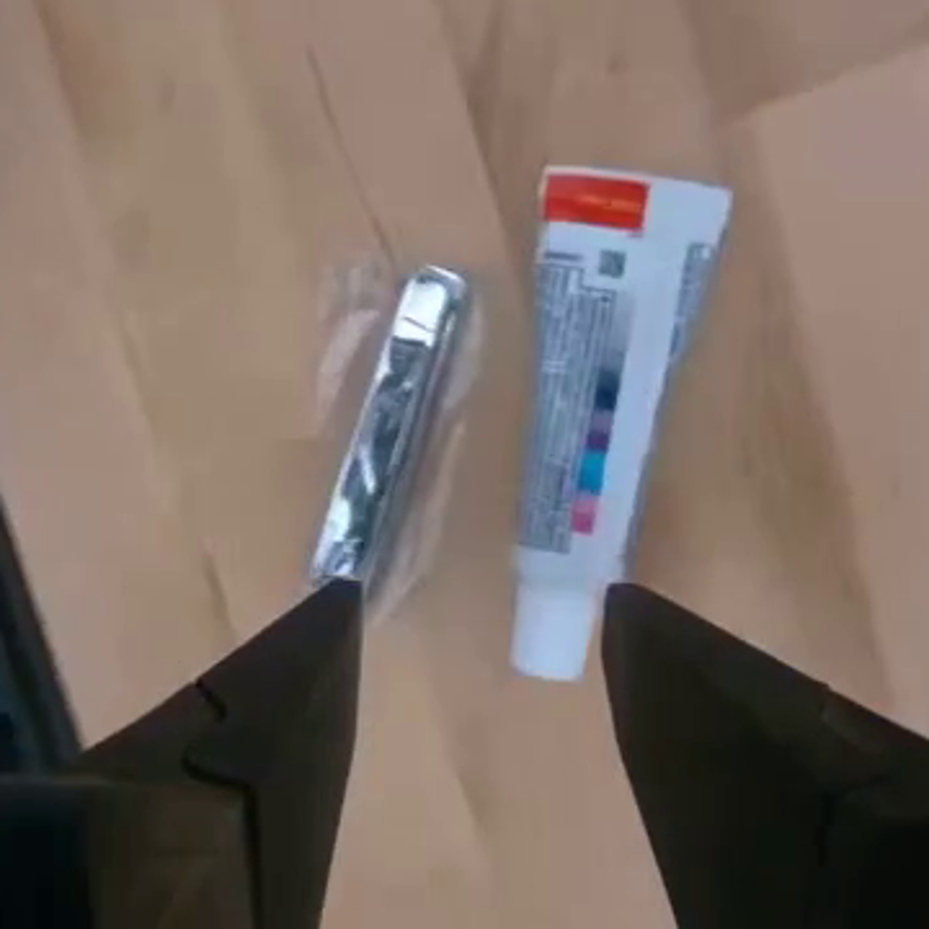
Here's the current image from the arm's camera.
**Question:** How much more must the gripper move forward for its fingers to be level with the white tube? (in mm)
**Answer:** 75 millimetres

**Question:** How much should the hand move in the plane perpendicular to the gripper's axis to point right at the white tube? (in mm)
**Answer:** right 31 millimetres; up 43 millimetres

